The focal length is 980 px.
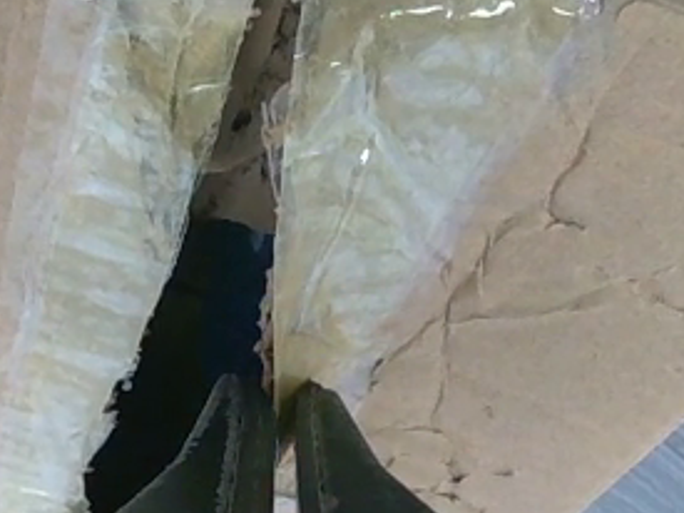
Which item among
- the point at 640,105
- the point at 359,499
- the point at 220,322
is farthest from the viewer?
the point at 220,322

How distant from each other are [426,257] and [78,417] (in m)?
0.058

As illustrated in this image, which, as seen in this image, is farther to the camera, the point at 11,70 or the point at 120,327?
the point at 120,327

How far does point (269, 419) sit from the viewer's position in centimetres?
12.7

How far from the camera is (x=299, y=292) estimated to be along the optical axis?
0.126 metres

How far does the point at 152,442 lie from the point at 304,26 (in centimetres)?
7.8

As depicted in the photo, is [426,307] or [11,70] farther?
[426,307]

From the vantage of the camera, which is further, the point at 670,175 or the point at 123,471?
the point at 123,471

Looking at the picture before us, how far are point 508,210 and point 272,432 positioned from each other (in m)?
0.042

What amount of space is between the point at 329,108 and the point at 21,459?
0.086 metres

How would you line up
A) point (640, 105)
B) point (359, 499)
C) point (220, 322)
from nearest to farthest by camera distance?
1. point (359, 499)
2. point (640, 105)
3. point (220, 322)

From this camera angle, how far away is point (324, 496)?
95 mm

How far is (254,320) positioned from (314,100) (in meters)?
0.041

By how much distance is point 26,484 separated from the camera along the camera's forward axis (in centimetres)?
16.2

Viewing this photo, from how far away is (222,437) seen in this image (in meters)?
0.114

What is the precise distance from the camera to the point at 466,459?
0.554 feet

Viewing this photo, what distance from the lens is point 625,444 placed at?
0.165m

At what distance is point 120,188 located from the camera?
11.5cm

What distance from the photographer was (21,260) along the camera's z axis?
5.05 inches

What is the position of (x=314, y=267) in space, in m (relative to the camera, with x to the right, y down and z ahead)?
(-0.004, 0.001, 0.124)

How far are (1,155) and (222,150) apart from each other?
2.8 cm

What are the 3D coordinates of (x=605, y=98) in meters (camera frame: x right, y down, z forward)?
(0.031, -0.018, 0.116)

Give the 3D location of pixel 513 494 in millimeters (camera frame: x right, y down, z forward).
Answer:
(31, 43, 176)
